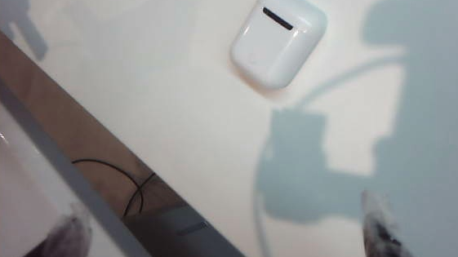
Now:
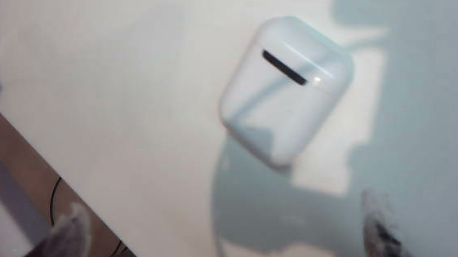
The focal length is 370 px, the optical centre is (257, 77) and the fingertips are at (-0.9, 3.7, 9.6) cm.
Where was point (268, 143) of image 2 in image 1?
[265, 71]
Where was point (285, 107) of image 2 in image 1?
[277, 46]
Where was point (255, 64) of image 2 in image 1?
[258, 18]
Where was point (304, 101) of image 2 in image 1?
[291, 41]
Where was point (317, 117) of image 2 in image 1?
[300, 53]
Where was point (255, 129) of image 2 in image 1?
[256, 62]
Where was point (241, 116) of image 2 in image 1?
[246, 54]
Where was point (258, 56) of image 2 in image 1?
[260, 12]
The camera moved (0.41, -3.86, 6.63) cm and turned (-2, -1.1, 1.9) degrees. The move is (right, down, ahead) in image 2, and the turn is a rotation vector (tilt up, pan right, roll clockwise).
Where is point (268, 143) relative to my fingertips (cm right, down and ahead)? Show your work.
In image 1: (265, 71)
Lens distortion: small
With the camera's turn undone = (265, 71) rotated by (2, 1.1, -1.9) degrees = (272, 58)
Parallax in y = 58 − 143 = -85 px
Pixels from centre = 58 − 77 = -19 px
Depth = (focal length × move down − pixels from centre × move ahead) ÷ parallax = (370 × (-3.86) − (-19) × 6.63) ÷ (-85) = (-1428.2 − (-125.97)) ÷ (-85) = -1302.23 ÷ (-85) = 15.3 cm
Right of the camera = (x − centre x) × depth ÷ focal length = (268 − 257) × 15.3 ÷ 370 = 0.5 cm
Down from the camera = (y − centre y) × depth ÷ focal length = (143 − 77) × 15.3 ÷ 370 = 2.7 cm
Offset = (right, down, depth) − fingertips = (0.5, 2.7, 15.3) − (-0.9, 3.7, 9.6) = (1.4, -1.0, 5.7) cm
Between the fingers? no
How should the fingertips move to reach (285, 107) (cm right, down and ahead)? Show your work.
In image 1: (277, 46)
Lens distortion: small
With the camera's turn undone = (277, 46) rotated by (2, 1.1, -1.9) degrees = (283, 32)
Parallax in y = 32 − 107 = -75 px
Pixels from centre = 32 − 77 = -45 px
Depth = (focal length × move down − pixels from centre × move ahead) ÷ parallax = (370 × (-3.86) − (-45) × 6.63) ÷ (-75) = (-1428.2 − (-298.35)) ÷ (-75) = -1129.85 ÷ (-75) = 15.1 cm
Right of the camera = (x − centre x) × depth ÷ focal length = (285 − 257) × 15.1 ÷ 370 = 1.1 cm
Down from the camera = (y − centre y) × depth ÷ focal length = (107 − 77) × 15.1 ÷ 370 = 1.2 cm
Offset = (right, down, depth) − fingertips = (1.1, 1.2, 15.1) − (-0.9, 3.7, 9.6) = (2.0, -2.5, 5.5) cm
Between the fingers? no
